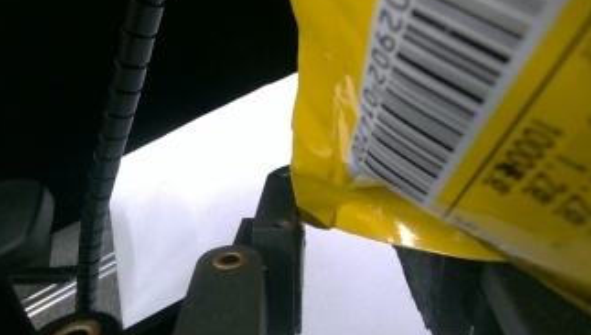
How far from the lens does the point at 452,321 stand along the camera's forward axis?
84 mm

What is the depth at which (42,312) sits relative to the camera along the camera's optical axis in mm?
1235

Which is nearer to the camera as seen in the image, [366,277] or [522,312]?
[522,312]

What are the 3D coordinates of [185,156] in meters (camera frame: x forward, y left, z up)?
(0.372, 0.100, 0.010)

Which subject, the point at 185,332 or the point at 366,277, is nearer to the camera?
the point at 185,332

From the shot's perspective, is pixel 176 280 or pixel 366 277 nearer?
pixel 366 277

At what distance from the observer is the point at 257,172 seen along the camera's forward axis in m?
0.325

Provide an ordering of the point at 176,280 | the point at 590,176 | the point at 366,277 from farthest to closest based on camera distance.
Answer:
the point at 176,280 > the point at 366,277 > the point at 590,176

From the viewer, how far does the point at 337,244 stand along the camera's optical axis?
0.256m

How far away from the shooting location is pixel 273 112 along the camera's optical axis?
14.83 inches

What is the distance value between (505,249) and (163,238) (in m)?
0.282

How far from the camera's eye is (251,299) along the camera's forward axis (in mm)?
65

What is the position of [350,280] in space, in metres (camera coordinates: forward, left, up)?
(0.235, -0.033, -0.068)

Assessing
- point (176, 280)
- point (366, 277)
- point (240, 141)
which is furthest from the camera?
point (240, 141)

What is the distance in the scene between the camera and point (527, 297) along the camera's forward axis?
6.3 centimetres

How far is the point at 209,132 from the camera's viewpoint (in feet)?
1.268

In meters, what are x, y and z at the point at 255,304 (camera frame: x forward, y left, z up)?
(0.064, 0.006, -0.022)

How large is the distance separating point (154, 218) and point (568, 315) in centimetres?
31.2

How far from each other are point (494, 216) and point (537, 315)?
0.020 metres

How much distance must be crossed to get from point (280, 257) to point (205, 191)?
0.257m

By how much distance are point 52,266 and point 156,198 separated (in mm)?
1232

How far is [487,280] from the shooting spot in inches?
2.77

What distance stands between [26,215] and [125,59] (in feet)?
0.613
